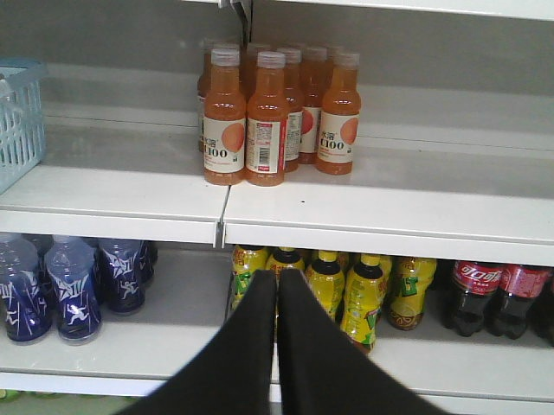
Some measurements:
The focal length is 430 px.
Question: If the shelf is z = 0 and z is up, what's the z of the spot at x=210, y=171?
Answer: approx. 0.7 inches

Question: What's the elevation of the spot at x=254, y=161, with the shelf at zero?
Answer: approx. 1.6 inches

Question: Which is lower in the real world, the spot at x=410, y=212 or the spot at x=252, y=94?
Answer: the spot at x=410, y=212

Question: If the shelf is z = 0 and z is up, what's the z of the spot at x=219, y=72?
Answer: approx. 6.7 inches

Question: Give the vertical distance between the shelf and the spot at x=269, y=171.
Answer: approx. 1.0 inches

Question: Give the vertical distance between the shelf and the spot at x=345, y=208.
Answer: approx. 0.0 inches

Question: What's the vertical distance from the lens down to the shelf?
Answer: approx. 11.7 inches

